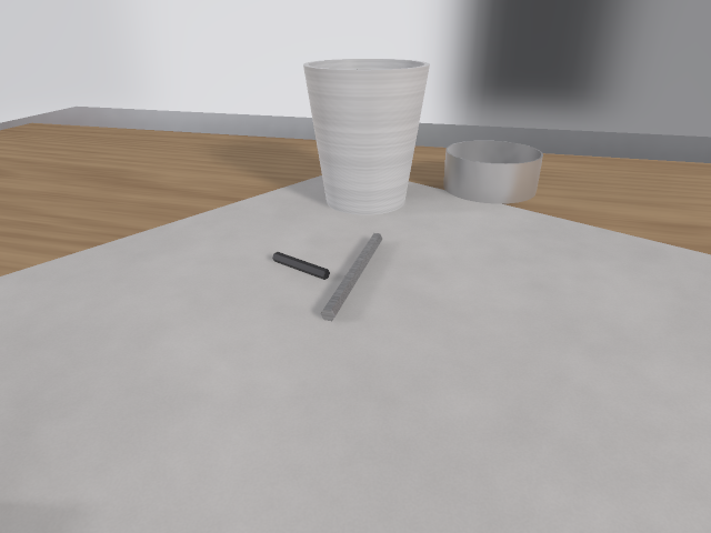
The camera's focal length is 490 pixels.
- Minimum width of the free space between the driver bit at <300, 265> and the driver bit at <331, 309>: 0.009 metres
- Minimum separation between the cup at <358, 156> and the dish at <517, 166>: 0.031 metres
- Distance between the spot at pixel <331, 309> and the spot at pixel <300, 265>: 0.048 metres
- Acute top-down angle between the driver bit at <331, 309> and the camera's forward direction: 17°
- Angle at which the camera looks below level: 27°
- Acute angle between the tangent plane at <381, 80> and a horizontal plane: 83°
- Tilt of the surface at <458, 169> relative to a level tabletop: 90°
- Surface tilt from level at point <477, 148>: 90°
